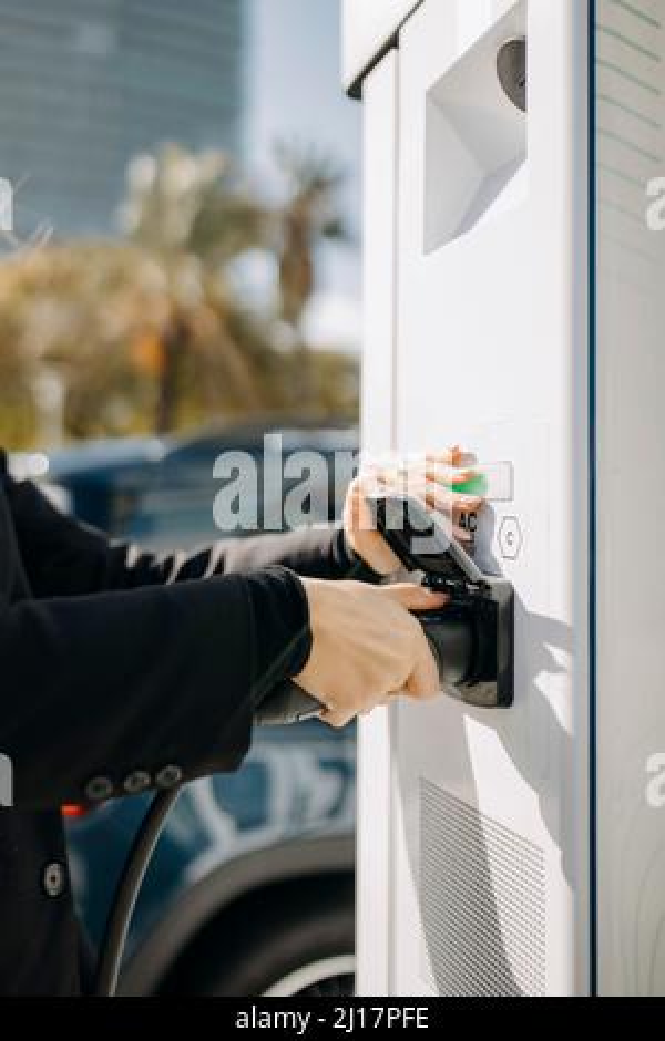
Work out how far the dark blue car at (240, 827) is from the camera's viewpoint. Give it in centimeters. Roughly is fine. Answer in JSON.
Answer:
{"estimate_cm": 468}
